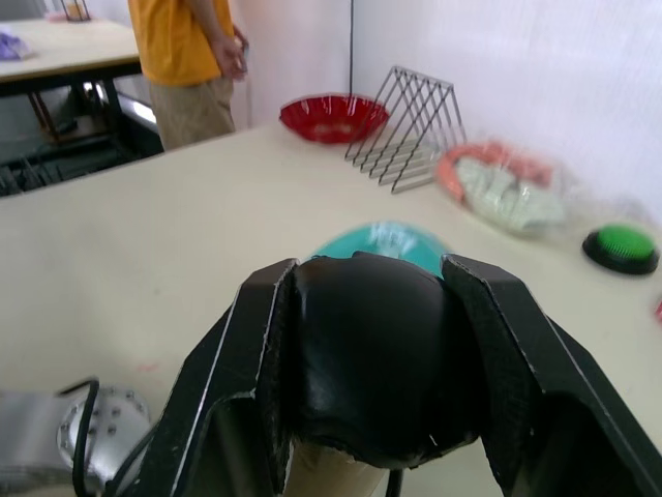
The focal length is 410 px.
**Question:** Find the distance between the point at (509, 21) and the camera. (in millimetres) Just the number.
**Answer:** 716

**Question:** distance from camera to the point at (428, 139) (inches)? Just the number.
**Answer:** 32

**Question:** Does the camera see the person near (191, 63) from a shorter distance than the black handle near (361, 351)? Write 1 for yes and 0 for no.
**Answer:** 0

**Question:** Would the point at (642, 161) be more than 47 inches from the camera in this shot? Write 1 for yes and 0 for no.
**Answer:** 0

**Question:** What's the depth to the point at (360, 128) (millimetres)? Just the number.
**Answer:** 813

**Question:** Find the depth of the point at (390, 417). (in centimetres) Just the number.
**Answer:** 6

